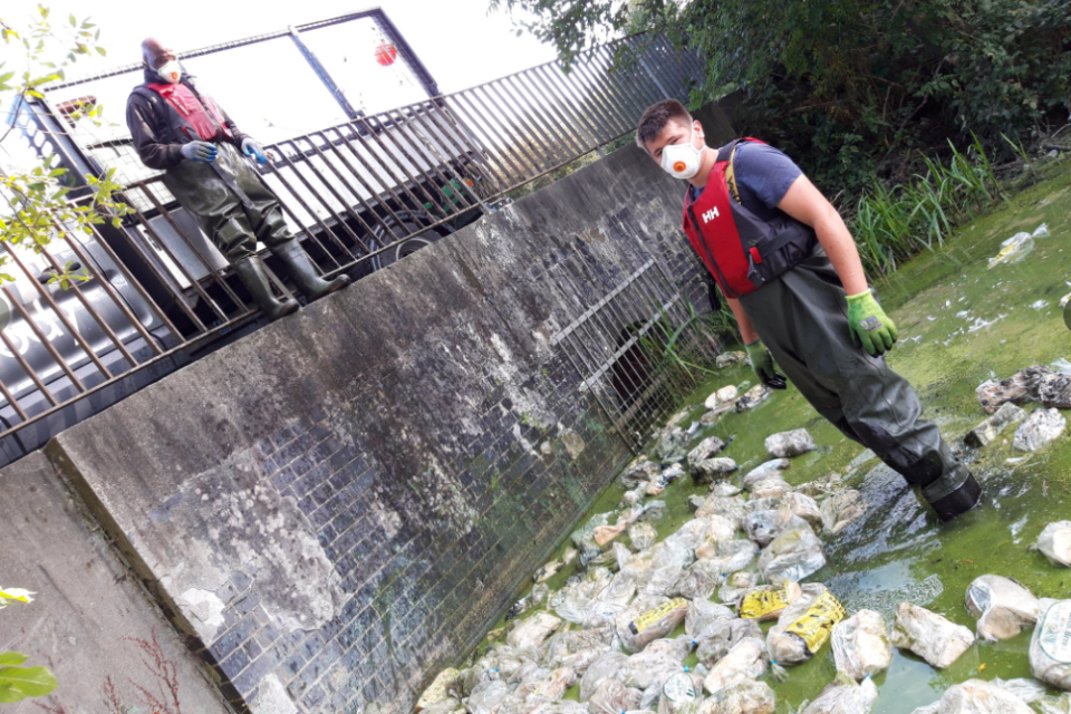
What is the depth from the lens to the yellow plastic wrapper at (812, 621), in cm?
261.3
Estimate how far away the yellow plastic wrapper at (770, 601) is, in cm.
287.7
